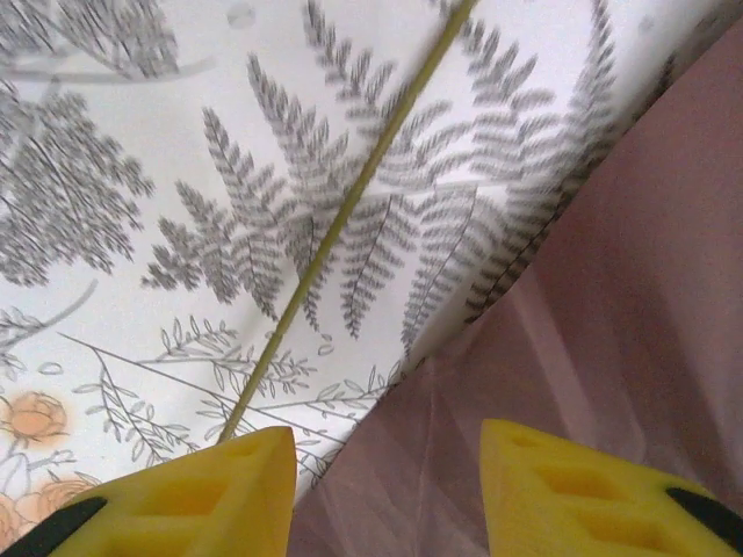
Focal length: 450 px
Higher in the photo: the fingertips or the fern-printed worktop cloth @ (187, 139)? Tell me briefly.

The fern-printed worktop cloth @ (187, 139) is higher in the photo.

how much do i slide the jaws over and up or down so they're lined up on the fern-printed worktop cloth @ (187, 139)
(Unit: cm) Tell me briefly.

5.3 cm to the left and 5.3 cm up.

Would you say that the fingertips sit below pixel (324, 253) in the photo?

Yes.

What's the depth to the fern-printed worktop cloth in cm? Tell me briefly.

Depth: 12.1 cm.

